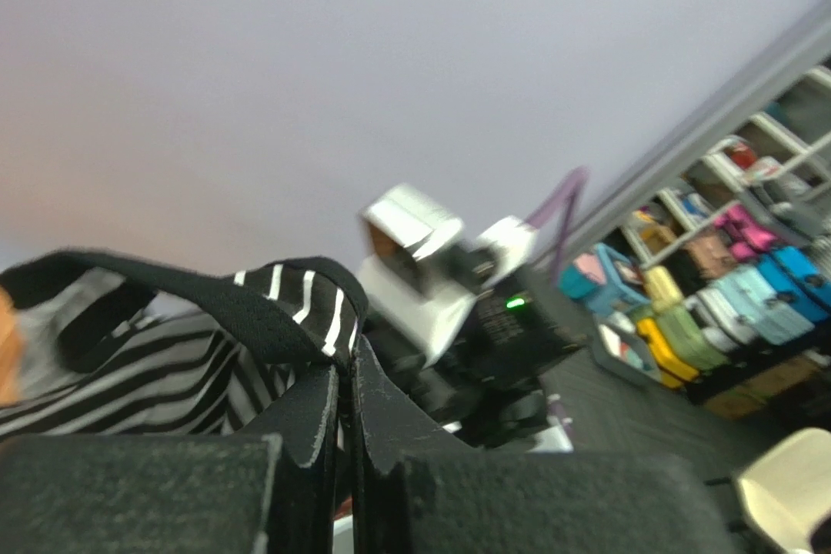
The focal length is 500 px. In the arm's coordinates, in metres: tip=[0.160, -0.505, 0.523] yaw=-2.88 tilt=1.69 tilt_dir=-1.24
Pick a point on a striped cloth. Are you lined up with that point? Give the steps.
Striped cloth: pixel (128, 372)
Spot straight below the gripper: (346, 345)
Offset right in the image ≈ -0.053 m
Offset up in the image ≈ 0.011 m (measured parallel to the ground, though from here the point appears below the landing spot)
Image right, in the arm's axes = (cos(yaw), sin(yaw)) = (cos(-2.88), sin(-2.88)) = (-0.966, -0.259)
Image up, in the arm's axes = (-sin(yaw), cos(yaw)) = (0.259, -0.966)
Move = offset right × image right + offset up × image up = -0.053 × (-0.966, -0.259) + 0.011 × (0.259, -0.966) = (0.054, 0.003) m
Goal = tip + move = (0.160, -0.505) + (0.054, 0.003) = (0.214, -0.502) m
Distance to move = √(0.054² + 0.003²) = 0.054 m
Lined up (within 0.02 m)? 0.054 ≥ 0.02, so no
